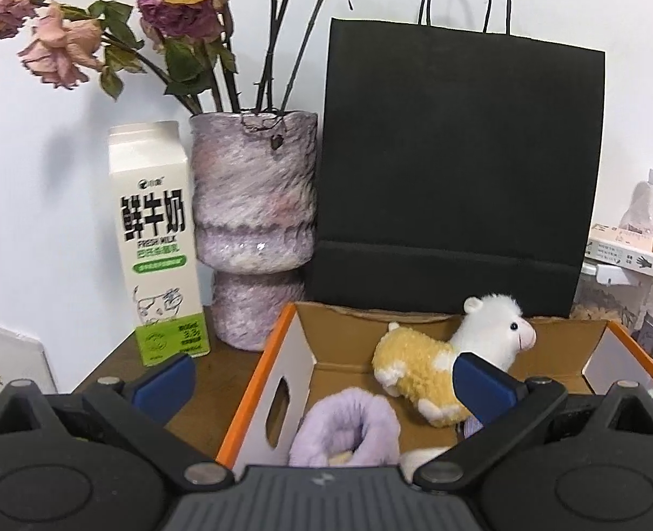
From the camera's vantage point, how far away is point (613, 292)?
0.348 meters

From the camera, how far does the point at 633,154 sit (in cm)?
38.5

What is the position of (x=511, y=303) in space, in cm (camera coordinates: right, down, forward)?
(15.4, 3.2, 31.2)

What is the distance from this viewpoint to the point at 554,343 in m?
0.352

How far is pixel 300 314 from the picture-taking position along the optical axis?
37.2 cm

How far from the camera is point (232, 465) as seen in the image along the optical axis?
19.2 centimetres

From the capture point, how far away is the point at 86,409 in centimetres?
8.1

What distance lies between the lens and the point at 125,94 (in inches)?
17.93

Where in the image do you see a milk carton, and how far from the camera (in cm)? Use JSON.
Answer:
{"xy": [157, 248], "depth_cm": 34.6}

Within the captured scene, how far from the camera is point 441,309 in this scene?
14.40 inches

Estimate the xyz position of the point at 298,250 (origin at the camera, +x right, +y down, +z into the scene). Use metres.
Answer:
(-0.026, -0.014, 0.378)

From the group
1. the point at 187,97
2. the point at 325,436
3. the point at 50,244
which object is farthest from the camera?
the point at 50,244

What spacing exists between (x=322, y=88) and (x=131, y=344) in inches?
14.17

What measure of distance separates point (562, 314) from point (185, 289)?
0.370 meters

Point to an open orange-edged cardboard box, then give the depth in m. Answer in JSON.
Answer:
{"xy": [249, 397], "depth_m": 0.241}

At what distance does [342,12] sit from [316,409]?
0.401 m

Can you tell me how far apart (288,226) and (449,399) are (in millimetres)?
204

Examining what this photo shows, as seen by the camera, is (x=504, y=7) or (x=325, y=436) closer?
(x=325, y=436)

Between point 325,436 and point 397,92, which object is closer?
point 325,436

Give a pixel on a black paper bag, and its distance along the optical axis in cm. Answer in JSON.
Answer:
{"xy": [457, 167], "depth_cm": 32.6}
